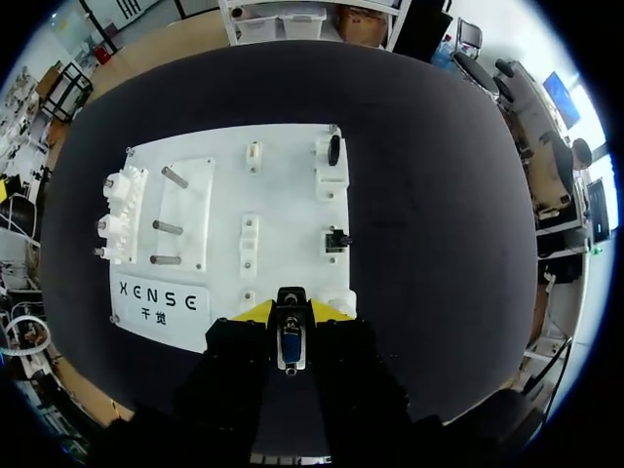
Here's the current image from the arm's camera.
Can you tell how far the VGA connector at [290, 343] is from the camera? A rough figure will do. Maybe 9 centimetres.
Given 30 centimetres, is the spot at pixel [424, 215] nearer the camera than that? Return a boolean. True
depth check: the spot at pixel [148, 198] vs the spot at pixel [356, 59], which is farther It would be the spot at pixel [356, 59].
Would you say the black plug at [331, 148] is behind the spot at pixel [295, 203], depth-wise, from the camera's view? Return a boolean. False
